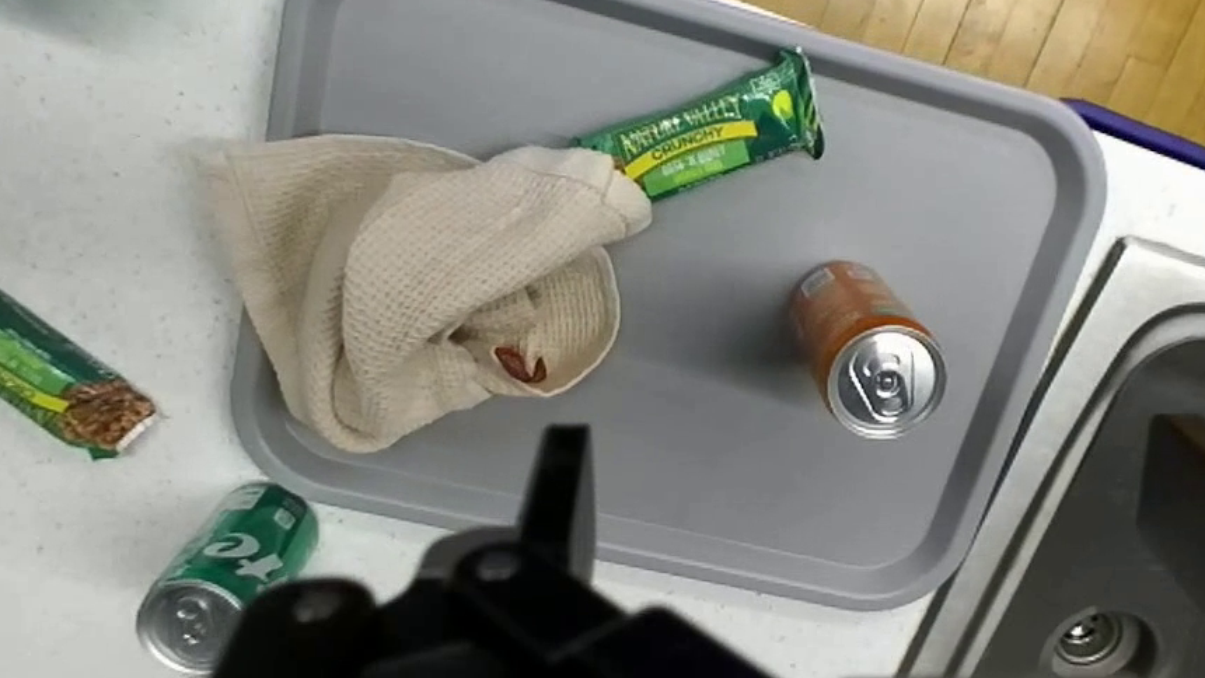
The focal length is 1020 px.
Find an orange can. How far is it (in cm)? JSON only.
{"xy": [849, 322], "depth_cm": 45.8}
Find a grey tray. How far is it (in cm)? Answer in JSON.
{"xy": [807, 540], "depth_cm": 59.7}
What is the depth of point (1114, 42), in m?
1.348
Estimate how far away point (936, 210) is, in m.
0.534
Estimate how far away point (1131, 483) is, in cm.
60.2
